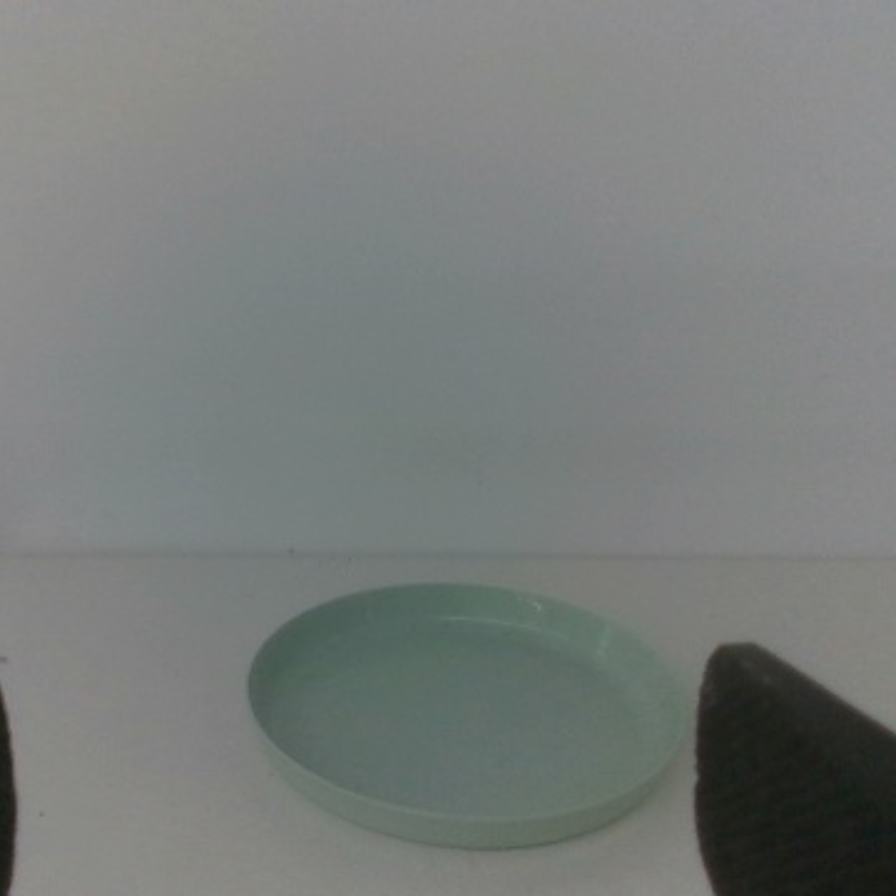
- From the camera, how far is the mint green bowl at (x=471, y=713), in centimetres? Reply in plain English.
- The distance between the lens and the mint green bowl is 49.9 centimeters.
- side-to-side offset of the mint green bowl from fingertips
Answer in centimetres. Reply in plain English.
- The left-right offset of the mint green bowl with respect to the end effector is 6.5 centimeters right.
